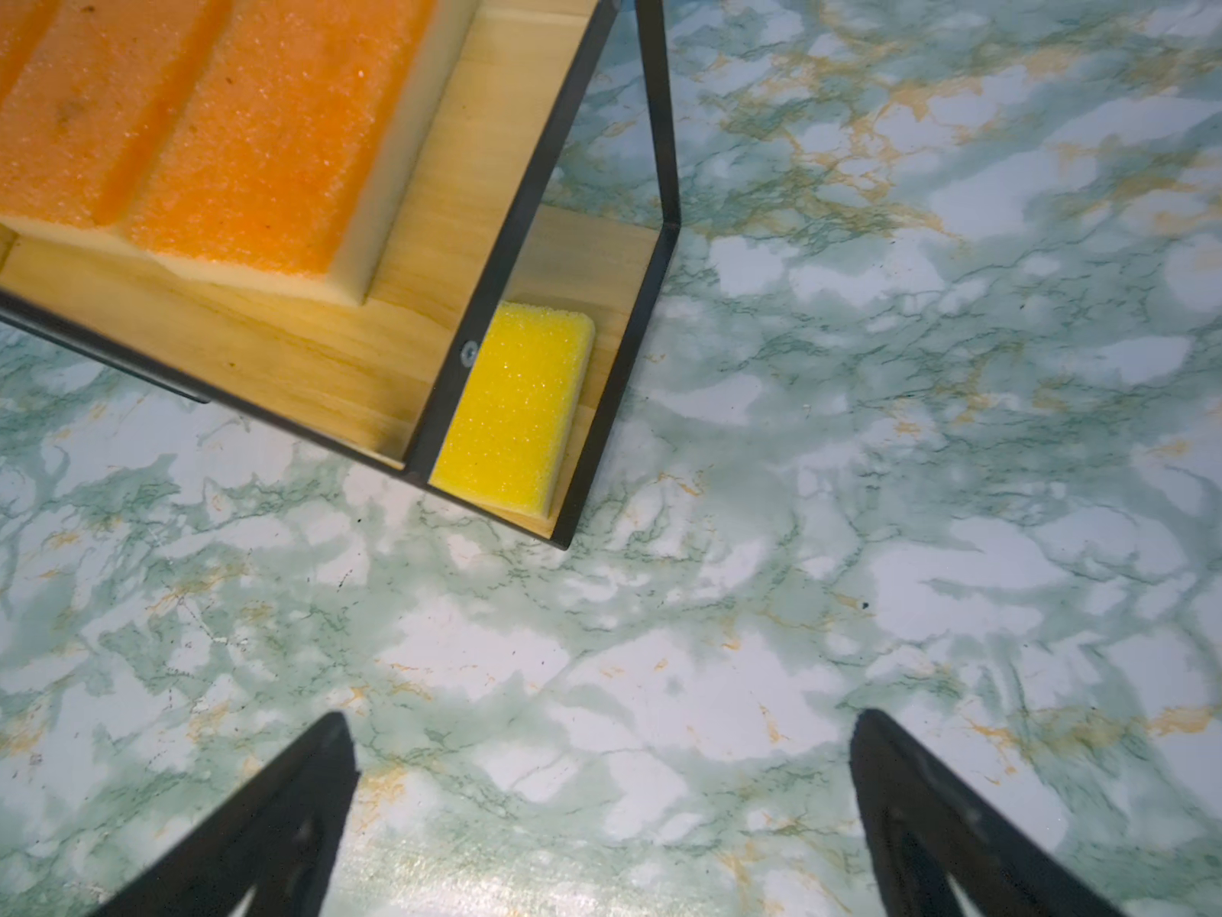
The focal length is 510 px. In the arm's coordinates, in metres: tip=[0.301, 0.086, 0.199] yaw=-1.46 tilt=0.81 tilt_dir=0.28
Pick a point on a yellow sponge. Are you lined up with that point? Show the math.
Yellow sponge: pixel (501, 453)
Going straight down, the gripper lands at: (657, 667)
Offset right in the image: about -0.081 m
Offset up in the image: about 0.106 m
Image right, in the arm's axes = (cos(yaw), sin(yaw)) = (cos(-1.46), sin(-1.46)) = (0.111, -0.994)
Image up, in the arm's axes = (-sin(yaw), cos(yaw)) = (0.994, 0.111)
Move = offset right * image right + offset up * image up = -0.081 * (0.111, -0.994) + 0.106 * (0.994, 0.111) = (0.096, 0.092) m
New position = tip + move = (0.301, 0.086) + (0.096, 0.092) = (0.397, 0.178) m
Distance to move = sqrt(0.096^2 + 0.092^2) = 0.133 m
Lined up (within 0.02 m)? 0.133 >= 0.02, so no
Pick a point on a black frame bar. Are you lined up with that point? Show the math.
Black frame bar: pixel (664, 144)
Going straight down, the gripper lands at: (657, 667)
Offset right in the image: about 0.016 m
Offset up in the image: about 0.248 m
Image right, in the arm's axes = (cos(yaw), sin(yaw)) = (cos(-1.46), sin(-1.46)) = (0.111, -0.994)
Image up, in the arm's axes = (-sin(yaw), cos(yaw)) = (0.994, 0.111)
Move = offset right * image right + offset up * image up = 0.016 * (0.111, -0.994) + 0.248 * (0.994, 0.111) = (0.248, 0.012) m
New position = tip + move = (0.301, 0.086) + (0.248, 0.012) = (0.549, 0.098) m
Distance to move = sqrt(0.248^2 + 0.012^2) = 0.248 m
Lined up (within 0.02 m)? 0.248 >= 0.02, so no
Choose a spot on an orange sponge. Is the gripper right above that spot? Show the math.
Orange sponge: pixel (79, 131)
Going straight down, the gripper lands at: (657, 667)
Offset right in the image: about -0.168 m
Offset up in the image: about 0.161 m
Image right, in the arm's axes = (cos(yaw), sin(yaw)) = (cos(-1.46), sin(-1.46)) = (0.111, -0.994)
Image up, in the arm's axes = (-sin(yaw), cos(yaw)) = (0.994, 0.111)
Move = offset right * image right + offset up * image up = -0.168 * (0.111, -0.994) + 0.161 * (0.994, 0.111) = (0.141, 0.185) m
New position = tip + move = (0.301, 0.086) + (0.141, 0.185) = (0.442, 0.271) m
Distance to move = sqrt(0.141^2 + 0.185^2) = 0.233 m
Lined up (within 0.02 m)? 0.233 >= 0.02, so no
